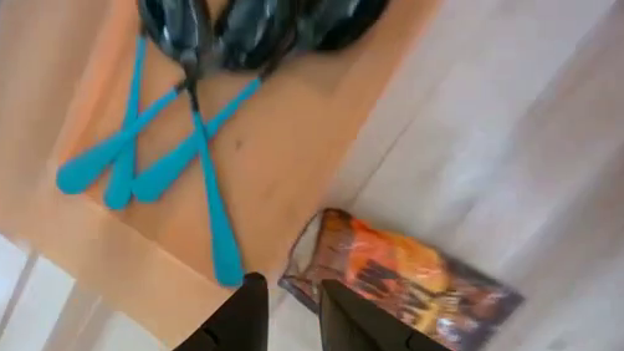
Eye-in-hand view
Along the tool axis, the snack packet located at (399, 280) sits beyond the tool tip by 105 mm.
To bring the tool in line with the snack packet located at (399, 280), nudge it right.
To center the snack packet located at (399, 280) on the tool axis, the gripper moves 68 mm to the right and 51 mm down.
